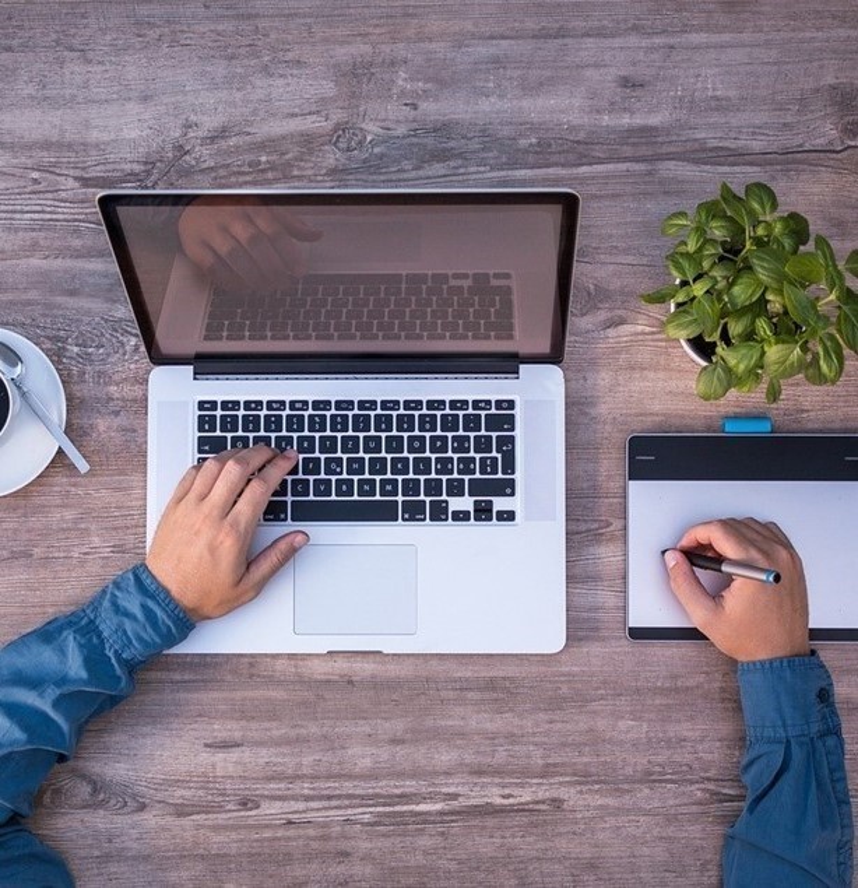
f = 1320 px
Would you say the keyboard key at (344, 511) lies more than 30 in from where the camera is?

yes

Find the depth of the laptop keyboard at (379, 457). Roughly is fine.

45 in from the camera.

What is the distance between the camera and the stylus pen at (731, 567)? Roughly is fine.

I'd estimate 43 in.

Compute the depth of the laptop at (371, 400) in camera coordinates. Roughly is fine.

Approximately 45 in.

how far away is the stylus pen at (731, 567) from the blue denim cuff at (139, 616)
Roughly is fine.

Straight line: 19 in.

